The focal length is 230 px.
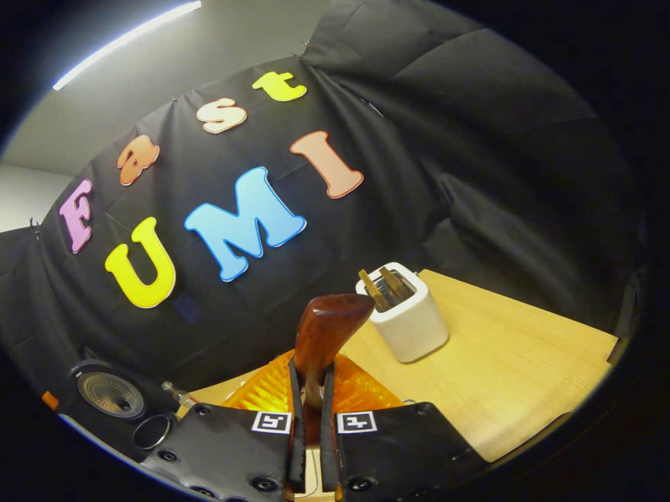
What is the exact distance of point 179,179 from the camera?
0.687m

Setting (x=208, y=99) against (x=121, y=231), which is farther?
(x=208, y=99)

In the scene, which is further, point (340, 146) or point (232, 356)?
point (340, 146)

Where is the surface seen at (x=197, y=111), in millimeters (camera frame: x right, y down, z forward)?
(-614, -752, 694)

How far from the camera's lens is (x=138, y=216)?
635 mm

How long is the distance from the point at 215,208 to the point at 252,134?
389 mm

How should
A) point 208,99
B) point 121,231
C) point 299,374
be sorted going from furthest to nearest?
point 208,99 > point 121,231 > point 299,374

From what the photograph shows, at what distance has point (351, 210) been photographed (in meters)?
0.847

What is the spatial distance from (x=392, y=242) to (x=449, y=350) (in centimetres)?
59.6

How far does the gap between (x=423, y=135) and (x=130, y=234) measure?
122.9 centimetres

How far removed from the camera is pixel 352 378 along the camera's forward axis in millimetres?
95

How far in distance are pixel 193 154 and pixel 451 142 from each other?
0.977 metres

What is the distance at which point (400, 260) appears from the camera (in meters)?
0.906

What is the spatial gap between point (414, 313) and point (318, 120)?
923mm

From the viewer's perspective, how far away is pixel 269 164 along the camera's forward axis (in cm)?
77.4

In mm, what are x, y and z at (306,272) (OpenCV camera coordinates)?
(-104, 91, 806)

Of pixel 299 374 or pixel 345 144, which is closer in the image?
pixel 299 374

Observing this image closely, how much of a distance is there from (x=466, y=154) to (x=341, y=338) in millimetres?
783

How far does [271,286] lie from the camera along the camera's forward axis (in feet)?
2.547

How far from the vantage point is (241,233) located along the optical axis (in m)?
0.748

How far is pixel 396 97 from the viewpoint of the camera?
63.5cm

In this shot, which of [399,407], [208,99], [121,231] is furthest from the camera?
[208,99]

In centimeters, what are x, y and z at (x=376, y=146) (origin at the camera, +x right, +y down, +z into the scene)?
(18.3, -49.2, 83.5)
